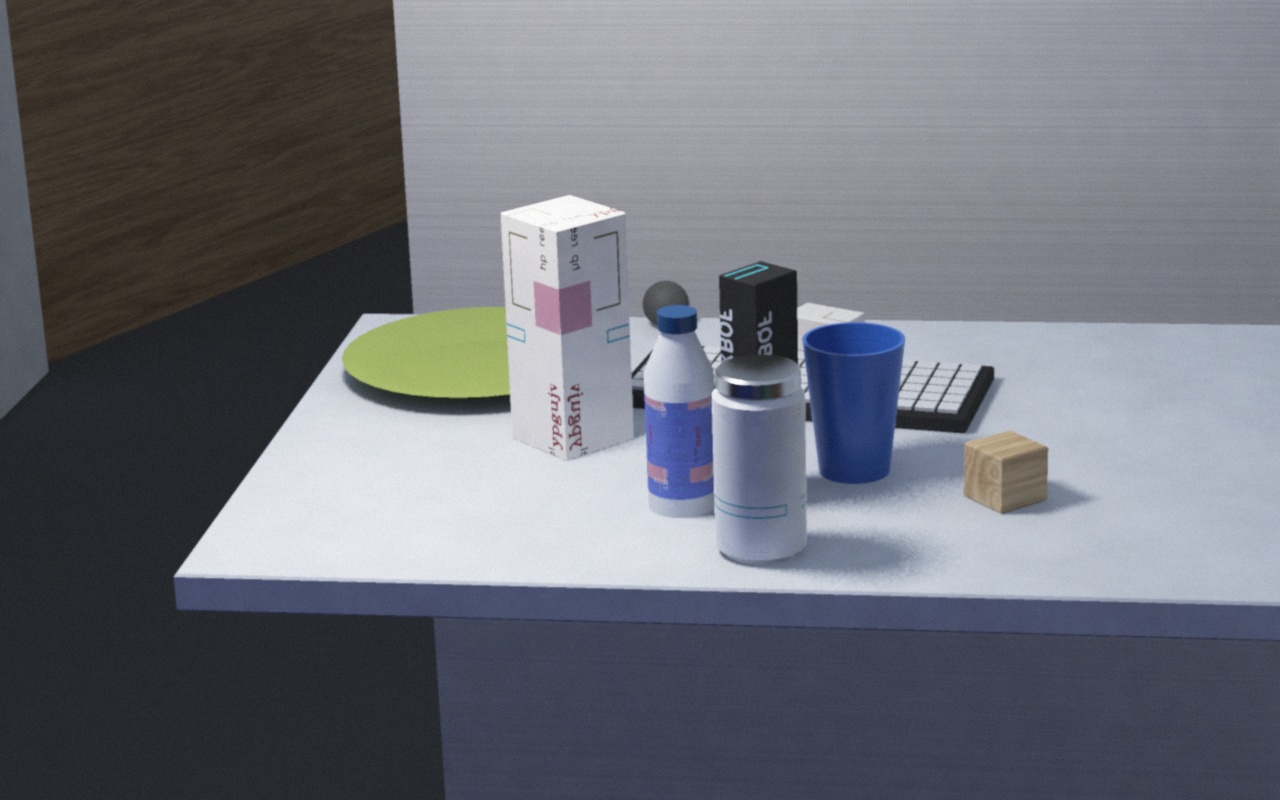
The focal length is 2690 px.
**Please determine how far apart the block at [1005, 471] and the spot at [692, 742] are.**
About 3.2 feet

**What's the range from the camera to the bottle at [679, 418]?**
About 6.6 feet

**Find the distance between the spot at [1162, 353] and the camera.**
About 7.7 feet

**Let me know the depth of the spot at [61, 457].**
About 15.5 feet

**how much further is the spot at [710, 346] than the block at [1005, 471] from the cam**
About 1.1 feet

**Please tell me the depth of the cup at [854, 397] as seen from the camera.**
About 6.8 feet

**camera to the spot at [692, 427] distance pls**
About 6.6 feet

